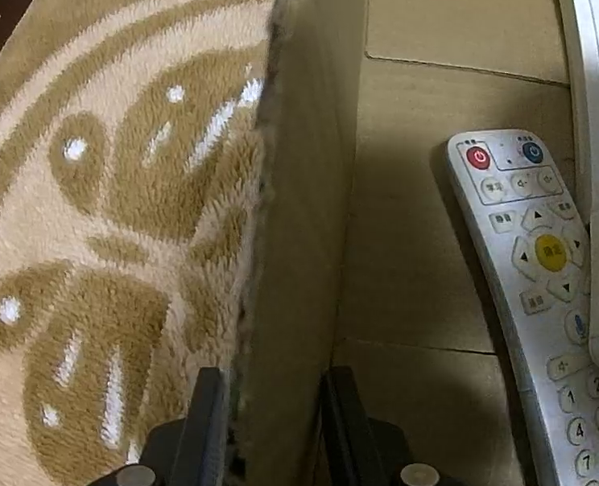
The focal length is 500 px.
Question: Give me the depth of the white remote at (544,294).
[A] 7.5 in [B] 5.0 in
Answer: [B] 5.0 in

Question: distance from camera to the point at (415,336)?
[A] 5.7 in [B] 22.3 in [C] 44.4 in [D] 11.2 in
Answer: [A] 5.7 in

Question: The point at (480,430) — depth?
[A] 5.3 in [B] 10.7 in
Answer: [A] 5.3 in

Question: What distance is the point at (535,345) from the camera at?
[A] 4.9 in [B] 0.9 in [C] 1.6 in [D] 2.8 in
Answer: [A] 4.9 in

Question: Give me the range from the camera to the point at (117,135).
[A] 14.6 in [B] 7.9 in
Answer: [B] 7.9 in

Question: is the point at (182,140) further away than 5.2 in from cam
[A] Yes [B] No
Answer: [A] Yes

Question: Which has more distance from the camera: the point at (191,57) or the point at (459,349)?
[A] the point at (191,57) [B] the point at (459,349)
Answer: [A] the point at (191,57)

